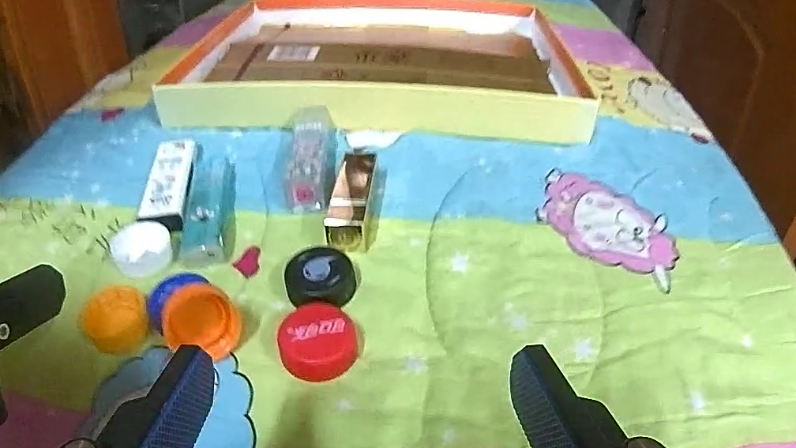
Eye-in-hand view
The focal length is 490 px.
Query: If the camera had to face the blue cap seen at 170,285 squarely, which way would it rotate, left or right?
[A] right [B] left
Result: [B]
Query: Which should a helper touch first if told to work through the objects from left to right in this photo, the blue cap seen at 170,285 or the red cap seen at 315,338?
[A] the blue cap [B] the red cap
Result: [A]
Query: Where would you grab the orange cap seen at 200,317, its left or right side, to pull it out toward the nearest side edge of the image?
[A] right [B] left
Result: [B]
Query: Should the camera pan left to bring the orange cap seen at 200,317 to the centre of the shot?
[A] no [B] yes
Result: [B]
